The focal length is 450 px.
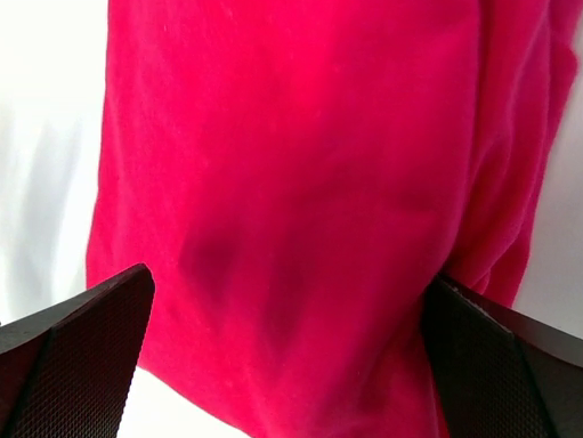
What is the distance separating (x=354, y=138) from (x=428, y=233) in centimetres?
3.1

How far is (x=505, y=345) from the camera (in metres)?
0.09

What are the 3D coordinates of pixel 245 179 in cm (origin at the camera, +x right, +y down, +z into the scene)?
(-1.4, -1.2, 14.1)

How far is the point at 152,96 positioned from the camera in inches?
6.51

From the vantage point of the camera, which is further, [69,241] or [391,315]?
[69,241]

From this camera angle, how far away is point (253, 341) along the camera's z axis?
14.2 centimetres

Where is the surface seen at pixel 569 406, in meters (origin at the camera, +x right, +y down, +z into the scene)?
(0.042, 0.029, 0.068)

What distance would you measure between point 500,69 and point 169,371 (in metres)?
0.15

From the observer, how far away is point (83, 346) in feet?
0.33

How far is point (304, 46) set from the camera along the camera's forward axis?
12.5 cm

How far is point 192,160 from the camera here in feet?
0.51

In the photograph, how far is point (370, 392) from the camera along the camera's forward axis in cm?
12.6

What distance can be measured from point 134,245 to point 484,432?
0.14 meters

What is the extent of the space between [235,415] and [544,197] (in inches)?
5.09

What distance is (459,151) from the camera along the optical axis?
0.363ft

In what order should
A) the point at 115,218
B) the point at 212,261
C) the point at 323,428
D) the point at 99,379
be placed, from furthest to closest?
the point at 115,218
the point at 212,261
the point at 323,428
the point at 99,379

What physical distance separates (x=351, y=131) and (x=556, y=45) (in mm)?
65

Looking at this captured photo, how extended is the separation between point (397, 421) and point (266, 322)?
0.05 meters

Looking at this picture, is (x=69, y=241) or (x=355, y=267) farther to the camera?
(x=69, y=241)

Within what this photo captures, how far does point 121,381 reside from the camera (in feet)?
0.40

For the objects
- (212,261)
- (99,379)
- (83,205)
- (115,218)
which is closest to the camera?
(99,379)

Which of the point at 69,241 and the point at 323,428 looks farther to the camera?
the point at 69,241

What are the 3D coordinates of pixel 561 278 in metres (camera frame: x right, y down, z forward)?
(0.084, 0.019, 0.138)
